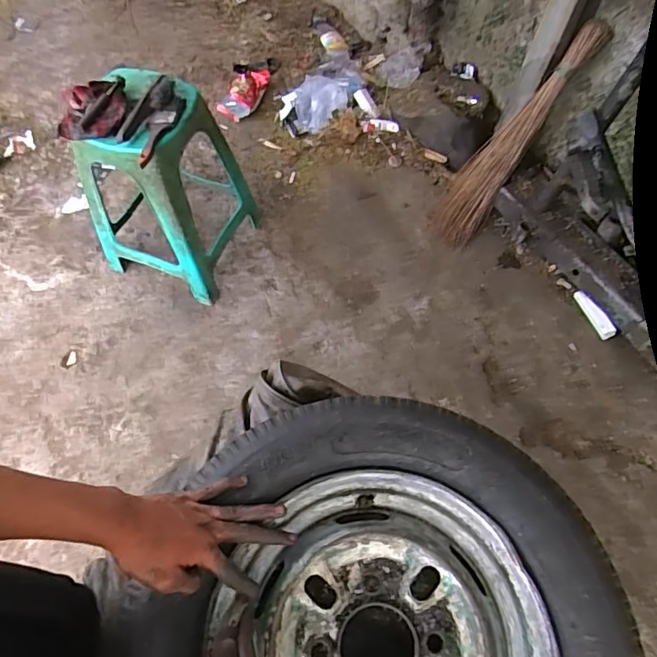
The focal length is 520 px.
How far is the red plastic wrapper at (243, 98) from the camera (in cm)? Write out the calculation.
Edge pixels: (265, 68), (232, 120)
True span ≈ 21.1 cm
Span in pixels = sqrt((265 - 232)^2 + (120 - 68)^2) = 62 px
Distance from the camera = focal length * true span / span in pixels = 520 * 21.1 / 62 = 177.0 cm
